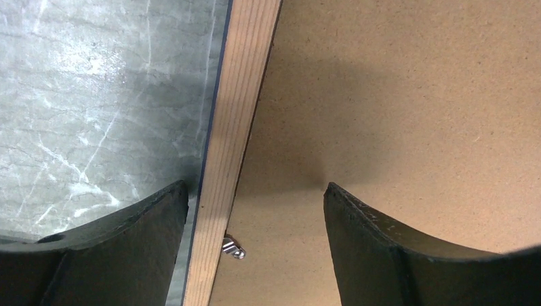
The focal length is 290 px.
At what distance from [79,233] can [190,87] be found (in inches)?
2.74

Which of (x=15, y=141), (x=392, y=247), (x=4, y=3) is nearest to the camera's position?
(x=392, y=247)

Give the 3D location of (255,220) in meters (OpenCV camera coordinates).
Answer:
(-0.009, 0.038, 0.165)

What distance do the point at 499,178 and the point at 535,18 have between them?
94 mm

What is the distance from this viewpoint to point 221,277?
0.184m

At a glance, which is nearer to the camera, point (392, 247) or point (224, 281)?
point (392, 247)

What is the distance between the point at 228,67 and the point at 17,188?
0.378 feet

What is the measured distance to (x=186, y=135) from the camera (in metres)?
0.136

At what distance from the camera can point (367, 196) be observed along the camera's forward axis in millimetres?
170

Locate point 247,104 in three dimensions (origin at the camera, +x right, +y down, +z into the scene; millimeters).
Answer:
(-10, -21, 127)

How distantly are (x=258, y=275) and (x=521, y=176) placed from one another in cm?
17.6

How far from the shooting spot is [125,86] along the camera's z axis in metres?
0.118

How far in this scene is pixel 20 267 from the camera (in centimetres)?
4.8

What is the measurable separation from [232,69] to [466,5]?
10.2 centimetres

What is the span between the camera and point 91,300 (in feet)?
0.224

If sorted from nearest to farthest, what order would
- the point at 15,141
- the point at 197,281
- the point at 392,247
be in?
the point at 392,247 → the point at 15,141 → the point at 197,281

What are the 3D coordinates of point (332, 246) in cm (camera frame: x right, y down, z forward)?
(2.7, 4.1, 12.7)

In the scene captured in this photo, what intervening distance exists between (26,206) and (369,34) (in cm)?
18.0

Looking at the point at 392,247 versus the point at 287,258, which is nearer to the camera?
the point at 392,247

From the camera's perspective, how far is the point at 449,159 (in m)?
0.166

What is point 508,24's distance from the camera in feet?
0.426

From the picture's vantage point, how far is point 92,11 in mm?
102
